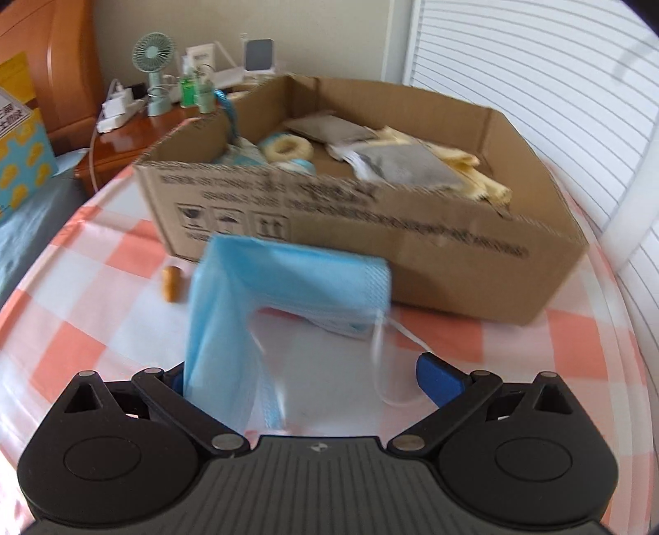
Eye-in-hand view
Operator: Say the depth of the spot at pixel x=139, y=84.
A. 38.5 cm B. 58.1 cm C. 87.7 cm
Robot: B.
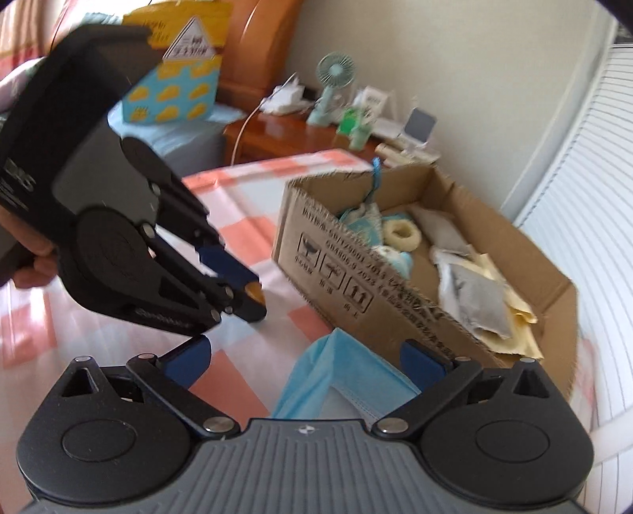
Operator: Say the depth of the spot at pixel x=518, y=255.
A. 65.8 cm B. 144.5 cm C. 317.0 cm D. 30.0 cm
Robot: D.
